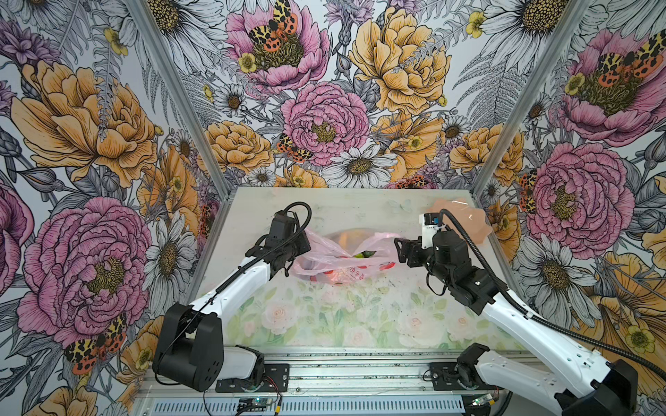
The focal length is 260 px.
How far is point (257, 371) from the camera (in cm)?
65.8
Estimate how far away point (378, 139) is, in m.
1.068
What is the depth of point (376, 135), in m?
1.056
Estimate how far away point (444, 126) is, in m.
1.023
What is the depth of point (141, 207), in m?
0.750
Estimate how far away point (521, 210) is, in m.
0.980
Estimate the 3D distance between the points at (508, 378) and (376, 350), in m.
0.363
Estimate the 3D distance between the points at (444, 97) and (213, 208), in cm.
104.6
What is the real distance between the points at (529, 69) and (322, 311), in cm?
105.6
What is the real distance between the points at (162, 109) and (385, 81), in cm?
73.4
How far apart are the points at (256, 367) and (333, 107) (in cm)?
85.8
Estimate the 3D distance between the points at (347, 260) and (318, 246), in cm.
10.2
